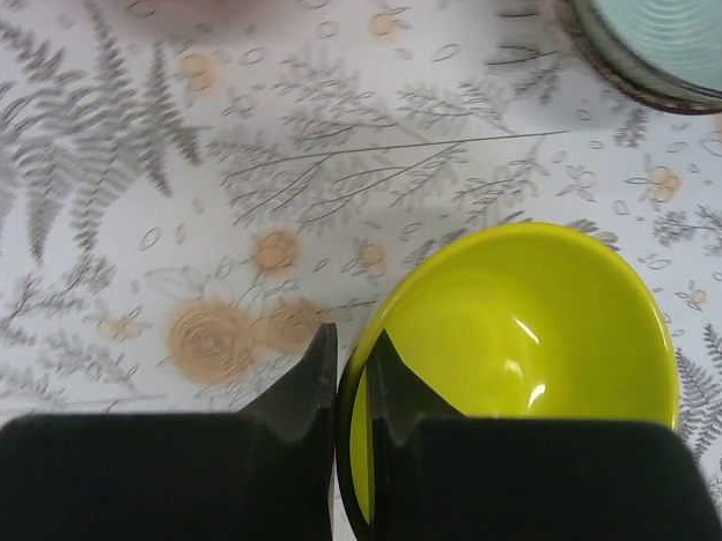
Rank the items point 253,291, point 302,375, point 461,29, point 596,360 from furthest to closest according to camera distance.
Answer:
point 253,291, point 461,29, point 596,360, point 302,375

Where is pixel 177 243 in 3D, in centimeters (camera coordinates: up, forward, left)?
(1.2, 20.3, 8.2)

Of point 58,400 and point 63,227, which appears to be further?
point 58,400

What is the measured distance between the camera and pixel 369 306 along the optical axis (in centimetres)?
22.0

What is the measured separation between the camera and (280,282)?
213 millimetres

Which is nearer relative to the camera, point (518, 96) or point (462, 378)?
point (462, 378)

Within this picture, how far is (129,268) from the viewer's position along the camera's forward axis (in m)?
0.20

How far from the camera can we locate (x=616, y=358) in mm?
155

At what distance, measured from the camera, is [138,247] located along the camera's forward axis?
0.662 feet

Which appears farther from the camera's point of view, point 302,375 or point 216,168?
point 216,168

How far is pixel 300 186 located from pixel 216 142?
0.129 ft

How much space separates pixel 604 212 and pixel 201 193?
0.19m

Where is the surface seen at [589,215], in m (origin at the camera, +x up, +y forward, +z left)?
(0.026, 0.218, -0.110)

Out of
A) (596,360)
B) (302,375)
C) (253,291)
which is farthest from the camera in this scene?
(253,291)

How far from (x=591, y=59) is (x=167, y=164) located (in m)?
0.17

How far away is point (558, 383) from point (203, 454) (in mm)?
173

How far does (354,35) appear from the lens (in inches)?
7.32

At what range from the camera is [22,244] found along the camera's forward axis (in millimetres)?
197

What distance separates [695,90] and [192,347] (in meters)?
0.21

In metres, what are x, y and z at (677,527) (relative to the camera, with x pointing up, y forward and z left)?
(-0.017, 0.029, -0.021)

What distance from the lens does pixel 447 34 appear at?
189mm

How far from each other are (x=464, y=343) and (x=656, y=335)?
0.207 ft

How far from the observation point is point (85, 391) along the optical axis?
8.62 inches
